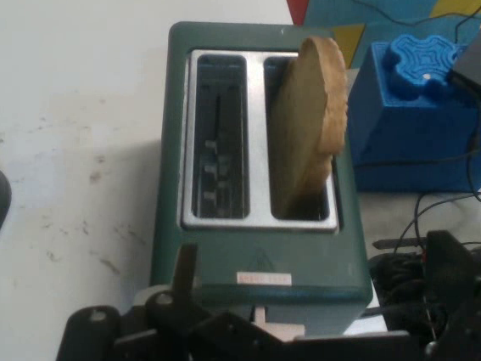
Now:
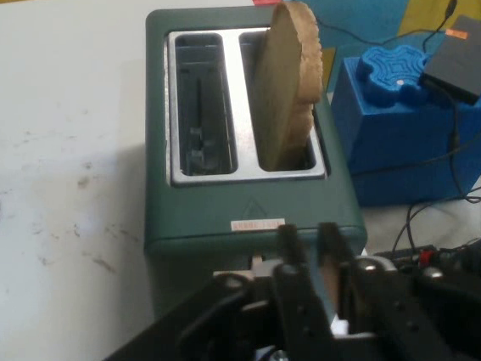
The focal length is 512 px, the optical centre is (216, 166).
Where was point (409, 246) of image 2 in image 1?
[415, 237]
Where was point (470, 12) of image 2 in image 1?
out of view
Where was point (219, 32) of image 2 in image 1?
[244, 54]
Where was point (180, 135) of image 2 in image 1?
[194, 169]
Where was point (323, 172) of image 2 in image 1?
[336, 225]
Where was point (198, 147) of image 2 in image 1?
[211, 160]
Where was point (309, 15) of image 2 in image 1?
[337, 61]
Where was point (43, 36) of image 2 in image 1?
[64, 12]
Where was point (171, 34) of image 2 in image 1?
[195, 52]
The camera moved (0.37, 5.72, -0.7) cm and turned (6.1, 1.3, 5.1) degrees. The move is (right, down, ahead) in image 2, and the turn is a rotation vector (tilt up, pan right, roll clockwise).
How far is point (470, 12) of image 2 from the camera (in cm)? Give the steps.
Same point in image 1: out of view, so can't triangulate
Estimated depth ≈ 119.7 cm
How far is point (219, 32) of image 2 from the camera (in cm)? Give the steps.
Same point in image 1: (244, 54)
Lens distortion: small
With the camera's turn undone = (244, 54) rotated by (-6.1, -1.3, -5.1) degrees = (224, 109)
Disparity in y = 109 - 32 = 77 px
Pixels from centre = 109 - 166 = -57 px
Depth = (focal length × move down - pixels from centre × move ahead) / disparity = (512 × 5.72 - (-57) × (-0.7)) / 77 = (2928.64 - 39.9) / 77 = 2888.74 / 77 = 37.5 cm
